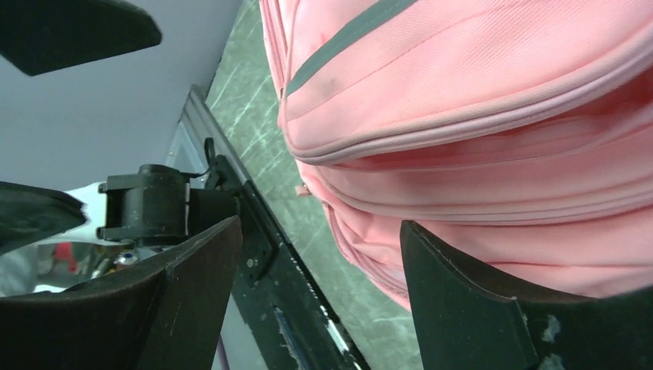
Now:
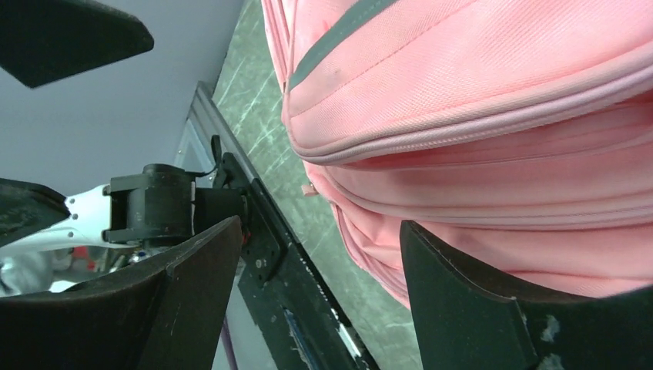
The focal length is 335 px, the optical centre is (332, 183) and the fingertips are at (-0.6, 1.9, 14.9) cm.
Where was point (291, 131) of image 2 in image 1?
[287, 134]
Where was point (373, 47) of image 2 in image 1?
[366, 60]
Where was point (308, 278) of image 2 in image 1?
[298, 277]
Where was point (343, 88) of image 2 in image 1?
[338, 95]
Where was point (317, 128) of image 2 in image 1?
[314, 131]
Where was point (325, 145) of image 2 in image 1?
[321, 146]
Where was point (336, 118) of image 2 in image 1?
[332, 121]
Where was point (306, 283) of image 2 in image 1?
[296, 281]
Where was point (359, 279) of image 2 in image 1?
[348, 277]
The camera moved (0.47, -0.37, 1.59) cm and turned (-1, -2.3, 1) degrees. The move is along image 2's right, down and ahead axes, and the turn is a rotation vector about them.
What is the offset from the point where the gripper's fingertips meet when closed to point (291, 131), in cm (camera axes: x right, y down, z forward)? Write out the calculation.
Match in image 1: (287, 134)
Lens distortion: small, but the point shifts too little to triangulate reliably
Estimated depth: about 20.3 cm
Right of the camera = (x - centre x) * depth / focal length = (291 - 332) * 20.3 / 335 = -2.5 cm
Down from the camera = (y - centre y) * depth / focal length = (131 - 183) * 20.3 / 335 = -3.2 cm
From the fingertips = (right, down, depth) - fingertips = (-2.5, -3.2, 20.3) - (-0.6, 1.9, 14.9) = (-1.9, -5.1, 5.4) cm
Is that point where the fingertips would close? no
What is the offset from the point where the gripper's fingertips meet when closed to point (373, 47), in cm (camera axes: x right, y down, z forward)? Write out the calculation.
Match in image 1: (366, 60)
Lens distortion: small
Without the rotation = (366, 60) rotated by (1, 2.3, -1) degrees = (378, 52)
Shift in x = 378 - 373 = 5 px, too small to triangulate
Estimated depth: about 14.0 cm
Right of the camera = (x - centre x) * depth / focal length = (373 - 332) * 14.0 / 335 = 1.7 cm
Down from the camera = (y - centre y) * depth / focal length = (47 - 183) * 14.0 / 335 = -5.7 cm
From the fingertips = (right, down, depth) - fingertips = (1.7, -5.7, 14.0) - (-0.6, 1.9, 14.9) = (2.3, -7.6, -0.9) cm
Is that point where the fingertips would close? no
